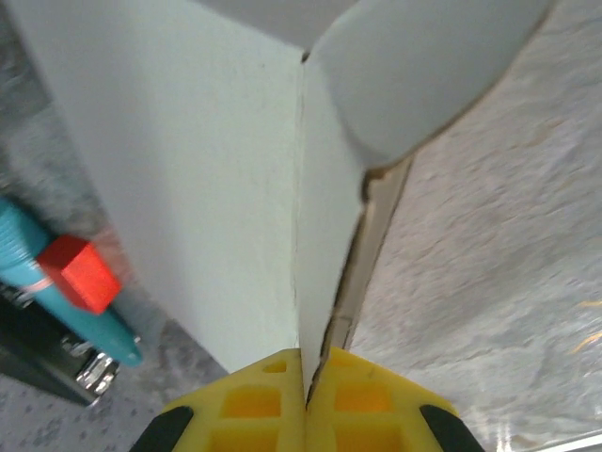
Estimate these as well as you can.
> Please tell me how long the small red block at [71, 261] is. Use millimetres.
66 millimetres
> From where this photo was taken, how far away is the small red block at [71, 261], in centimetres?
26.7 centimetres
